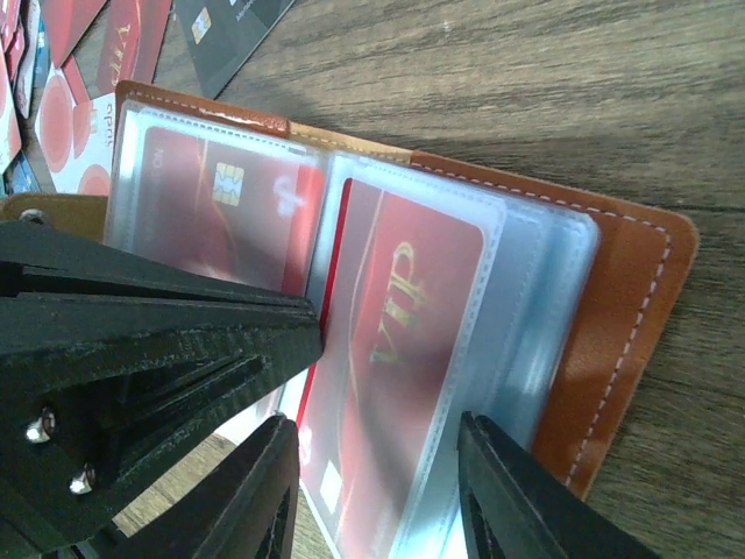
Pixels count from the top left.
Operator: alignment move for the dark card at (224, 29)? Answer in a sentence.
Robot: Move 5.4 cm to the left and 8.4 cm up to align with the dark card at (224, 29).
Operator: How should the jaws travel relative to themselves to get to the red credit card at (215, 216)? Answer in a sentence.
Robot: 4.7 cm to the left, 3.2 cm up and 5.5 cm forward to get there.
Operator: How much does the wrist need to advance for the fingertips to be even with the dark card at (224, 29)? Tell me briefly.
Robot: That'd be 10.6 cm.
